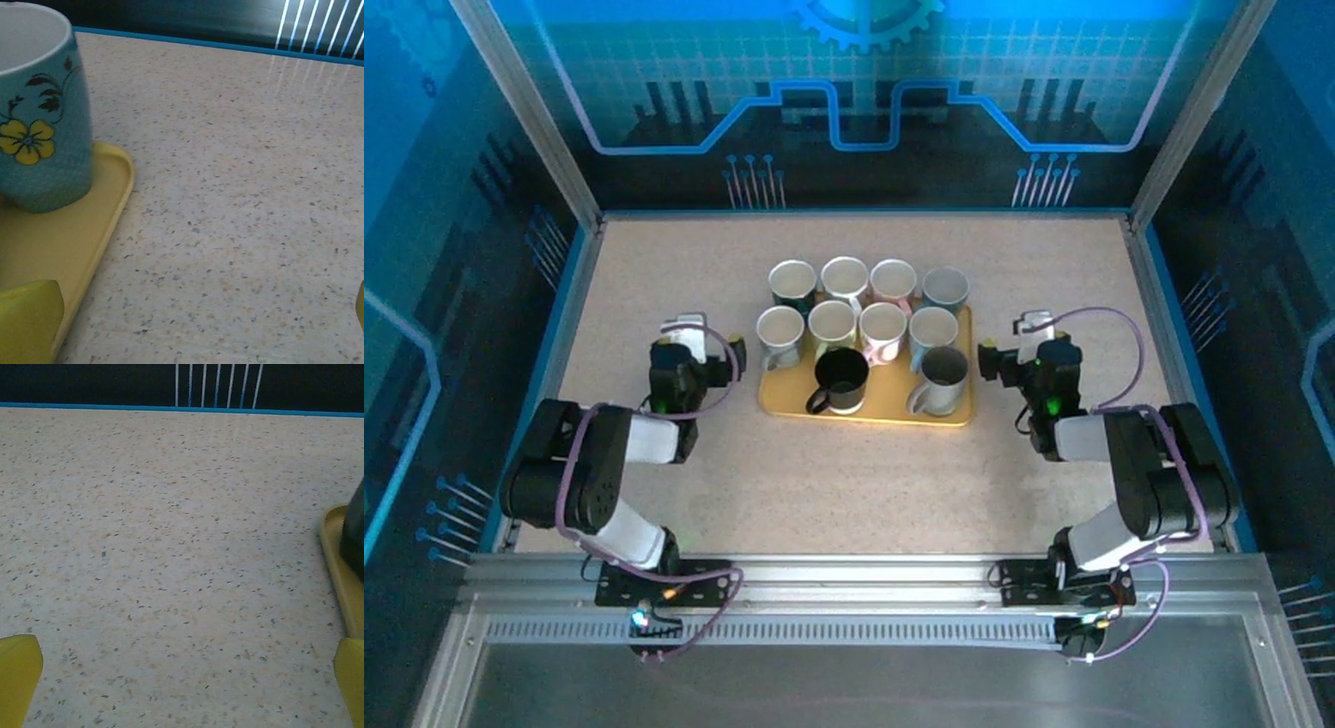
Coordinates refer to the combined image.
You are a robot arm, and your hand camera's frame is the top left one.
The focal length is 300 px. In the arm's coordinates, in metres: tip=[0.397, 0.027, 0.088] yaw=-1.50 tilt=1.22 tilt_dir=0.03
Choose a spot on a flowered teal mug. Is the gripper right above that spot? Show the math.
Flowered teal mug: pixel (29, 129)
Spot straight below the gripper: (195, 357)
Error right in the image ≈ -0.082 m
Error up in the image ≈ 0.073 m
Image right, in the arm's axes = (cos(yaw), sin(yaw)) = (cos(-1.50), sin(-1.50)) = (0.071, -0.997)
Image up, in the arm's axes = (-sin(yaw), cos(yaw)) = (0.997, 0.071)
Move = error right * image right + error up * image up = -0.082 * (0.071, -0.997) + 0.073 * (0.997, 0.071) = (0.067, 0.087) m
Goal = tip + move = (0.397, 0.027) + (0.067, 0.087) = (0.464, 0.114) m
Distance to move = sqrt(0.067^2 + 0.087^2) = 0.110 m
Lined up (within 0.02 m)? 0.110 >= 0.02, so no
